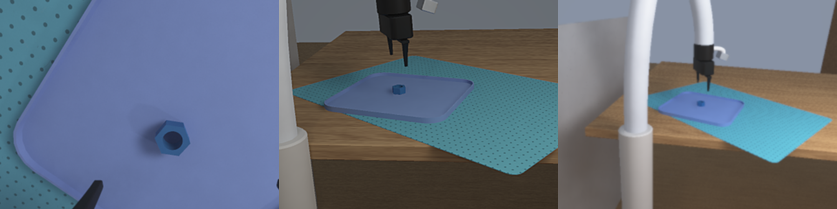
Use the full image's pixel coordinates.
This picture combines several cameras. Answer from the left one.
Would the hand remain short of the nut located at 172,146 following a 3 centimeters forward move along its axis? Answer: yes
